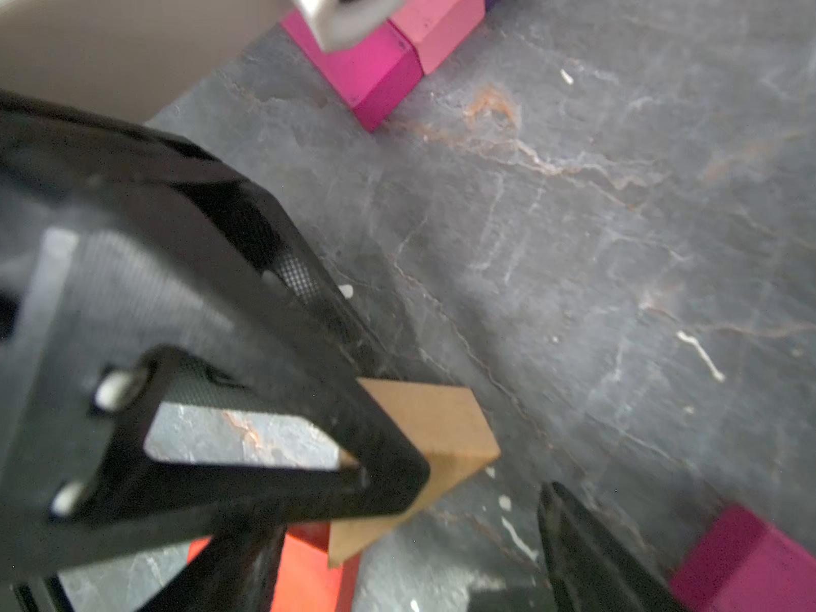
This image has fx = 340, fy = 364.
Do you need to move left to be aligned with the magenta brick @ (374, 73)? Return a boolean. true
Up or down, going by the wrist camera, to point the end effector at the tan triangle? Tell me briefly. Move up in the image.
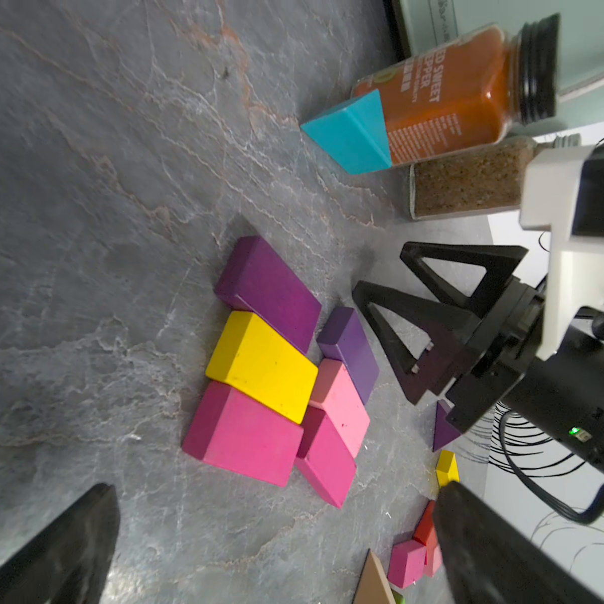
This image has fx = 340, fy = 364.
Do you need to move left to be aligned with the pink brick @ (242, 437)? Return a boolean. true
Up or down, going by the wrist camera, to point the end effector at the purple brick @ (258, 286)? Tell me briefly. Move up in the image.
